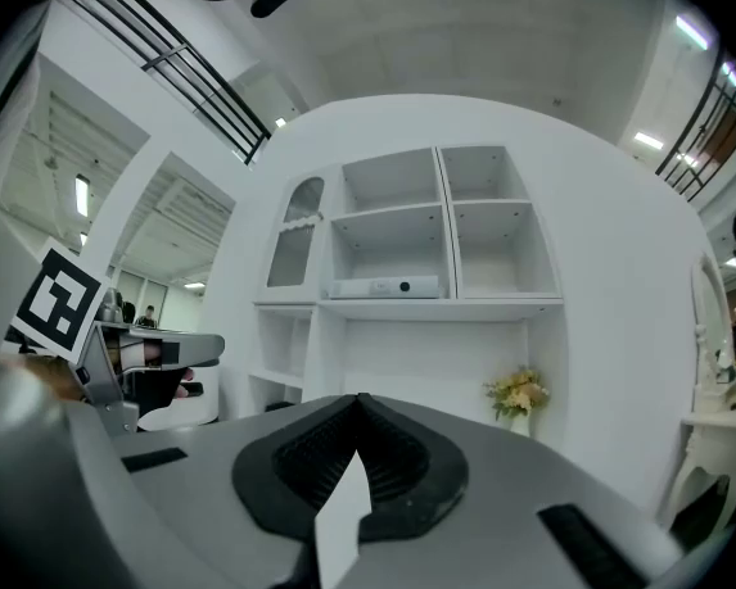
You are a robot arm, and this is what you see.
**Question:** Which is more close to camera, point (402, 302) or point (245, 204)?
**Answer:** point (402, 302)

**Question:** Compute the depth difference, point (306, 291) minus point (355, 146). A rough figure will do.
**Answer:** roughly -581 millimeters

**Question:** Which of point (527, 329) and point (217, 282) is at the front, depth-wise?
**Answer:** point (527, 329)

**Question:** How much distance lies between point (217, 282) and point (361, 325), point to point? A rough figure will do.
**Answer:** roughly 1187 millimeters

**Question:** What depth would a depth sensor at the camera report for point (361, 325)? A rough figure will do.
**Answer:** roughly 768 millimeters

